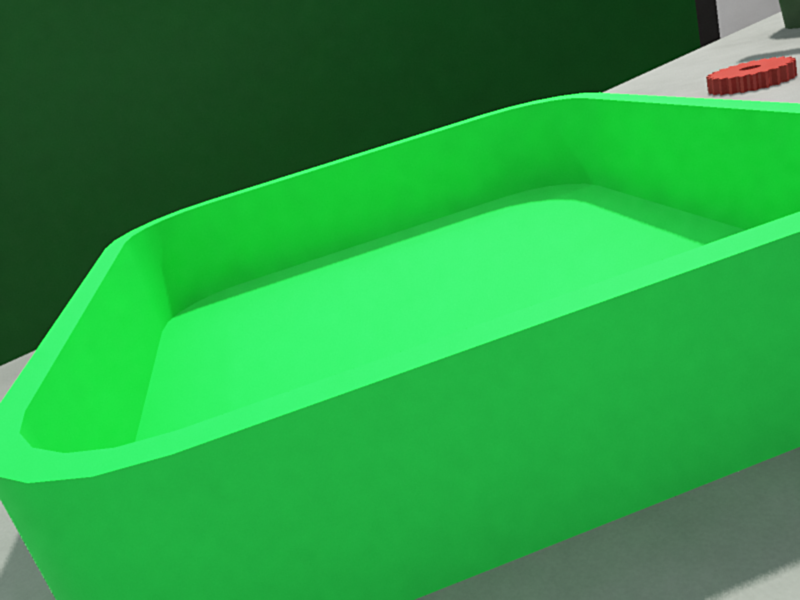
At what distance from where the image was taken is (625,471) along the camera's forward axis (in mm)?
128

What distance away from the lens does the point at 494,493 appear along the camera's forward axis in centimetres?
12.4

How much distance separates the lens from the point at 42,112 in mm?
534

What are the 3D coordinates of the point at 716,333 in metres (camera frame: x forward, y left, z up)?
(0.124, -0.054, -0.006)

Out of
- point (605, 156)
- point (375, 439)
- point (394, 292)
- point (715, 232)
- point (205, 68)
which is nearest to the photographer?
point (375, 439)

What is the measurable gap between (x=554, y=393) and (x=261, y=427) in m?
0.048

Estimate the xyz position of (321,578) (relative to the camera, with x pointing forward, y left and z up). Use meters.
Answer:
(0.121, 0.013, -0.046)

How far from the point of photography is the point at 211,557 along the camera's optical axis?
115mm

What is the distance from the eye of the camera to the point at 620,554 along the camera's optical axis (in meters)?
0.123

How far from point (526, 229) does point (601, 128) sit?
54 mm

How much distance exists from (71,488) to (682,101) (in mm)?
219

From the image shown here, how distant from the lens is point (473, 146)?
33.5cm

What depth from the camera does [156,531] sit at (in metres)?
0.113

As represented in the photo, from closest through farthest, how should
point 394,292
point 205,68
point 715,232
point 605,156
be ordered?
1. point 715,232
2. point 394,292
3. point 605,156
4. point 205,68

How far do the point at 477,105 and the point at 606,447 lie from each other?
0.720m

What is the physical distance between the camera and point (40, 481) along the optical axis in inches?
4.41

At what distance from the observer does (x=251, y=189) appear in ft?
1.050

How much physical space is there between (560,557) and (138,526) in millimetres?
70

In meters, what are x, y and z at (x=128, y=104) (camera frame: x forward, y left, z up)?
(0.571, 0.212, 0.152)

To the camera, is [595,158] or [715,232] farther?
[595,158]

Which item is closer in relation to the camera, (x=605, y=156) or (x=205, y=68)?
(x=605, y=156)
